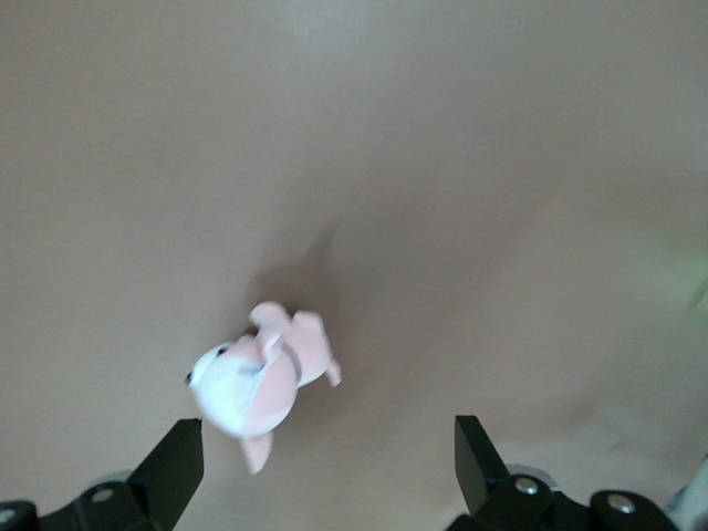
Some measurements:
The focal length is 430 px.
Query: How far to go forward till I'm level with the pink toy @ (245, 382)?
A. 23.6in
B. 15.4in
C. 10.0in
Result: C.
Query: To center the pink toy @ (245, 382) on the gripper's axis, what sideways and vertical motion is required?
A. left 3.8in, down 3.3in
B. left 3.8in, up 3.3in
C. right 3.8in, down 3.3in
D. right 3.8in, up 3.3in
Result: A.
